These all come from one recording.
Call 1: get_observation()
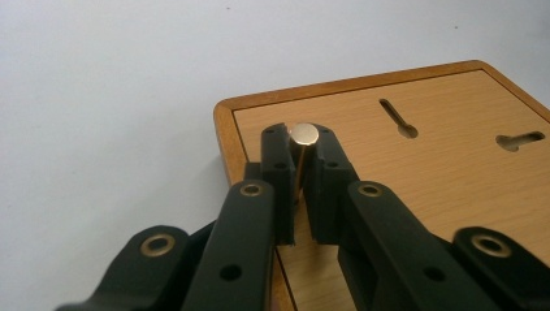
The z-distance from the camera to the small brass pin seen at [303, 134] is 10.1 centimeters.
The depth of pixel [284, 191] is 8.4 centimeters.
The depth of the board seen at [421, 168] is 13.7 centimeters.
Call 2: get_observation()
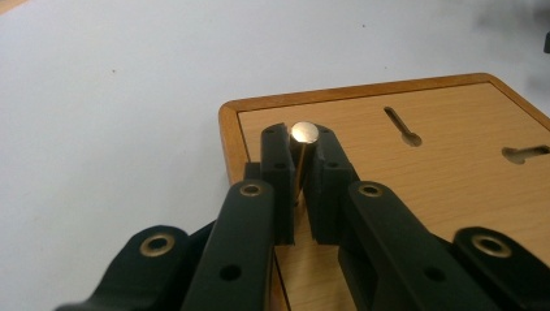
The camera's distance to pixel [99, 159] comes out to 16.6 centimeters.
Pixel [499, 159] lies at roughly 14.5 centimeters from the camera.
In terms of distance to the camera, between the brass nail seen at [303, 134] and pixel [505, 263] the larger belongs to the brass nail seen at [303, 134].
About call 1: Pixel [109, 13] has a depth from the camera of 22.6 centimeters.
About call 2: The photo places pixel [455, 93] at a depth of 17.4 centimeters.
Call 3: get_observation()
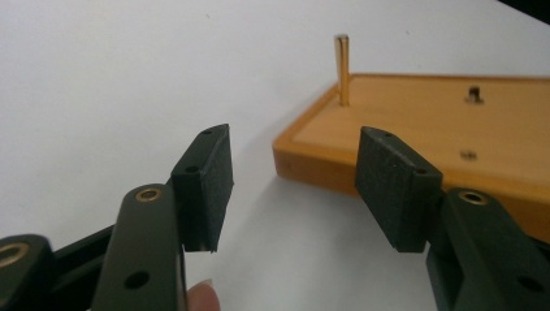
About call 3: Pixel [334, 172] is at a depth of 14.7 centimeters.
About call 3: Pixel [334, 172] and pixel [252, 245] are 5.8 centimeters apart.
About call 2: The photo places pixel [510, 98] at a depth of 17.3 centimeters.
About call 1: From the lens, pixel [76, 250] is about 12.7 centimeters away.
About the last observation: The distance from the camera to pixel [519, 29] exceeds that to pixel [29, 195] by 22.1 centimeters.
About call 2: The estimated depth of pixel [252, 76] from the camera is 20.7 centimeters.
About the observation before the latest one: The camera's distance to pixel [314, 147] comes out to 9.7 centimeters.
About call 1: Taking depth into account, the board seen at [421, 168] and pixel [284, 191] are 8.7 centimeters apart.
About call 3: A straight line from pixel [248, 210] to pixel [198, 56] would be 13.9 centimeters long.
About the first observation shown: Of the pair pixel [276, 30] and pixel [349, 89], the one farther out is pixel [276, 30].
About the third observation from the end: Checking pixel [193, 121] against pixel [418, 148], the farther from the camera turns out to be pixel [193, 121].
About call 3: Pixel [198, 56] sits 22.9 centimeters from the camera.
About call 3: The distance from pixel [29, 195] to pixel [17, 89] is 8.4 centimeters.
